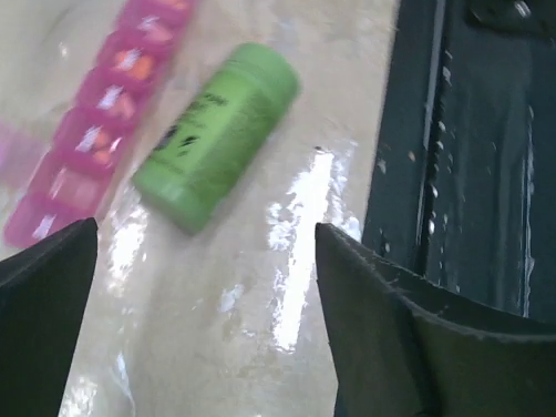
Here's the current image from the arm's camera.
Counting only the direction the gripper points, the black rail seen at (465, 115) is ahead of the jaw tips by 14.0cm.
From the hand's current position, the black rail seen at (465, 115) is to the right.
